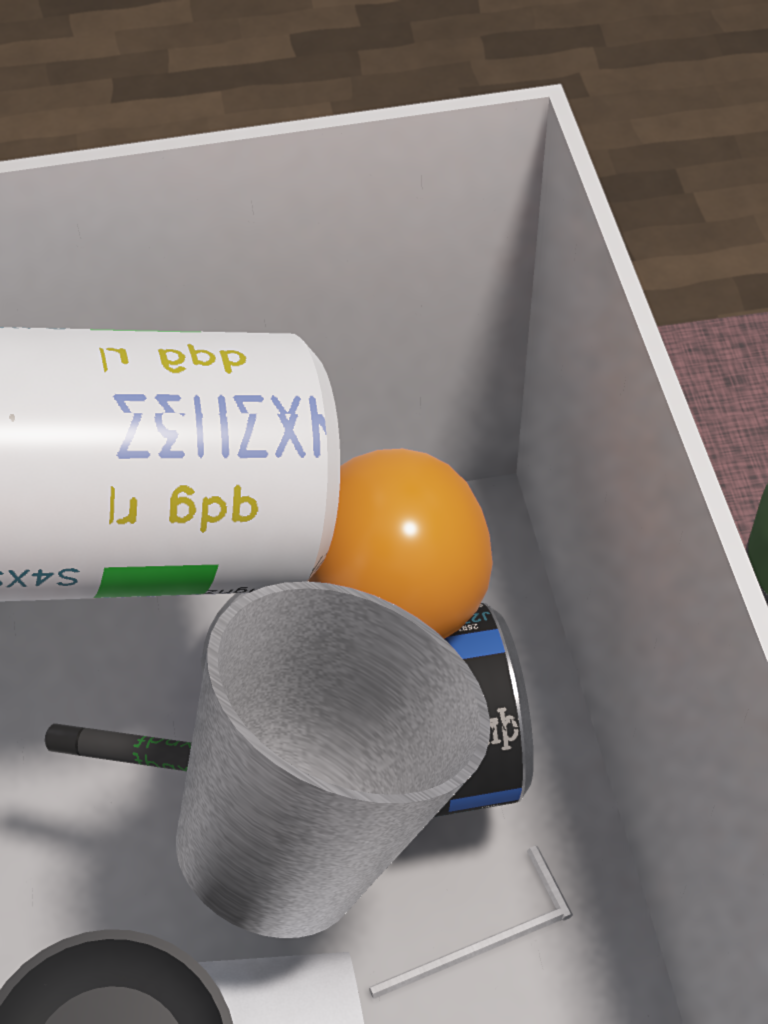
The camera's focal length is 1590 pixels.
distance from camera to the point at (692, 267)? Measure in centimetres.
191.5 cm
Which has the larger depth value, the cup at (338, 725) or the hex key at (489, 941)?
The hex key
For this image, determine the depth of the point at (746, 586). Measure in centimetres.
43.6 cm
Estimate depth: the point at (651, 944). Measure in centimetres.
60.0 cm
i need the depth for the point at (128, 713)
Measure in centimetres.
66.1 cm
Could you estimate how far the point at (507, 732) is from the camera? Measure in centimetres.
55.0 cm
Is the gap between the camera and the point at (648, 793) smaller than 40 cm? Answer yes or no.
No
